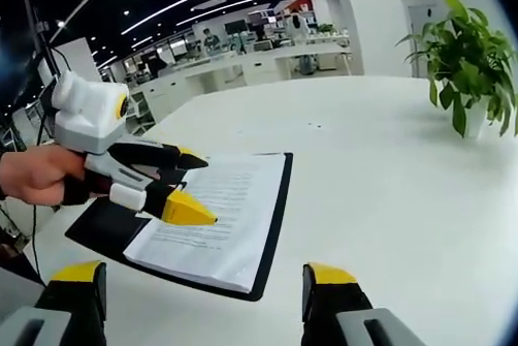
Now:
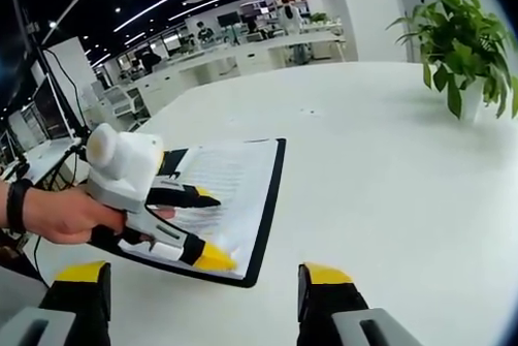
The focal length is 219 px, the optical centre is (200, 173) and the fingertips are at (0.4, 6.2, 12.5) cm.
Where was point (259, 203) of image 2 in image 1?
[266, 217]
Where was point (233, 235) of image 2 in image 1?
[241, 247]
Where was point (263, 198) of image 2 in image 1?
[270, 212]
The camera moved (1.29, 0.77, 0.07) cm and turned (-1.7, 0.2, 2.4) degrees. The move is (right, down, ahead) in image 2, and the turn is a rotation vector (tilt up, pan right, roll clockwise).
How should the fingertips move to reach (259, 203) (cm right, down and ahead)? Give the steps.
In image 1: (266, 217)
Lens distortion: small
With the camera's turn undone = (266, 217) rotated by (1.7, -0.2, -2.4) degrees = (266, 207)
Disparity in x = 266 - 259 = 7 px, too small to triangulate
Estimated depth ≈ 31.0 cm
Right of the camera ≈ 8.6 cm
Down from the camera ≈ 4.5 cm
Offset = (right, down, depth) - fingertips = (8.6, 4.5, 31.0) - (0.4, 6.2, 12.5) = (8.2, -1.7, 18.5) cm
Between the fingers? no
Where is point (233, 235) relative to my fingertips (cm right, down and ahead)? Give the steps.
In image 1: (241, 247)
Lens distortion: small
With the camera's turn undone = (241, 247) rotated by (1.7, -0.2, -2.4) degrees = (243, 238)
Disparity in x = 243 - 233 = 10 px
Pixels from centre = 243 - 200 = 43 px
Depth = (focal length × move right - pixels from centre × move ahead) / disparity = (219 × 1.29 - 43 × 0.07) / 10 = (282.51 - 3.01) / 10 = 279.5 / 10 = 27.9 cm
Right of the camera ≈ 4.4 cm
Down from the camera ≈ 8.2 cm
Offset = (right, down, depth) - fingertips = (4.4, 8.2, 27.9) - (0.4, 6.2, 12.5) = (4.0, 2.0, 15.4) cm
Between the fingers? no
